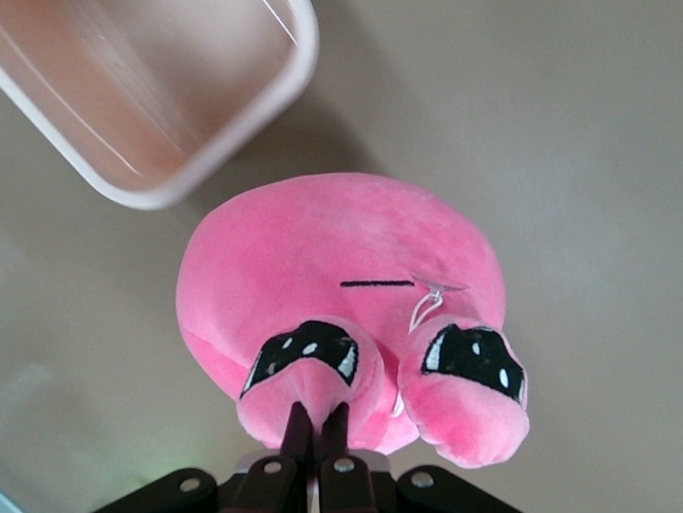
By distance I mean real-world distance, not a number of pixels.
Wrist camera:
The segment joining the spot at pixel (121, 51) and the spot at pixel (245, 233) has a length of thirty-seven centimetres.
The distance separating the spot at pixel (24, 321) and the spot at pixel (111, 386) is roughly fourteen centimetres.
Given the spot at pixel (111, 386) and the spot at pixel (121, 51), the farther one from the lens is the spot at pixel (111, 386).
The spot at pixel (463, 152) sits forty-nine centimetres from the camera.
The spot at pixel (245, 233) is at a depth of twenty-five centimetres.
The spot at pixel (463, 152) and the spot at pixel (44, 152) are forty-seven centimetres apart.
